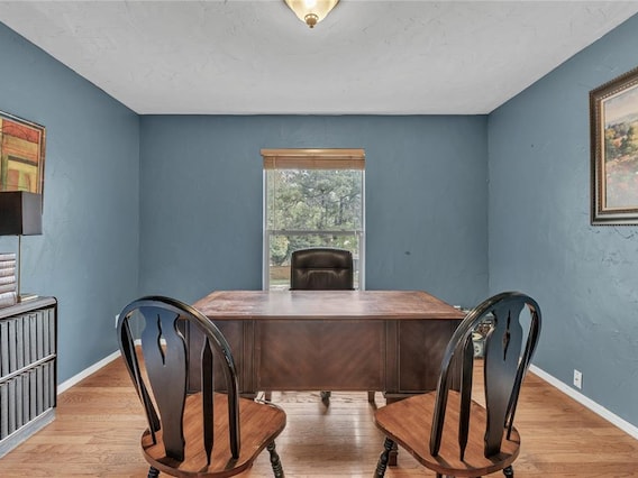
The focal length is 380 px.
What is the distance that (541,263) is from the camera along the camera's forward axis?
3068 mm

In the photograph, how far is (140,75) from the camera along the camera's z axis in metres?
2.97

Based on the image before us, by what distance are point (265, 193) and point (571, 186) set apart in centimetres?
269

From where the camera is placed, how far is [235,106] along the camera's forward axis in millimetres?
3670

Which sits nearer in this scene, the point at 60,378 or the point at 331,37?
the point at 331,37

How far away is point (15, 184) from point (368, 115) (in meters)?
3.00

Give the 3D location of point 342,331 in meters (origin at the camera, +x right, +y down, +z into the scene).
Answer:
(0.12, 0.46, 1.91)

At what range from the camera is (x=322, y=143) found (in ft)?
12.9

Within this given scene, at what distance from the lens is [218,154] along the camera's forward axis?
156 inches

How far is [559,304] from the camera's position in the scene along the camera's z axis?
283 centimetres

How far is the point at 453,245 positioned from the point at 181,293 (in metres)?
2.88

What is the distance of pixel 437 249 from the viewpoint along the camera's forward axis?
13.1ft

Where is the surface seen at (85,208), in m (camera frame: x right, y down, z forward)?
(-1.91, -0.25, 3.14)

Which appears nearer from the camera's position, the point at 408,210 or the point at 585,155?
the point at 585,155

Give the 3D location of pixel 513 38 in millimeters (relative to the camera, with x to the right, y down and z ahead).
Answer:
(1225, -1260, 2380)

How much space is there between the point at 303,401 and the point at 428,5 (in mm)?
2550

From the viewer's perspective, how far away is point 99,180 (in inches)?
131

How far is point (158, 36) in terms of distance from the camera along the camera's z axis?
2.37 meters

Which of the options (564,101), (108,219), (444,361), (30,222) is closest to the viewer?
(444,361)

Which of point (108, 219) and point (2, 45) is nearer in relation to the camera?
point (2, 45)

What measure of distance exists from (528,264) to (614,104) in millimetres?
1424

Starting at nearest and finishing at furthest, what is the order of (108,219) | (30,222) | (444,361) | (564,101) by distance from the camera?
(444,361) < (30,222) < (564,101) < (108,219)

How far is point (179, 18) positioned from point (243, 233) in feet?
7.09
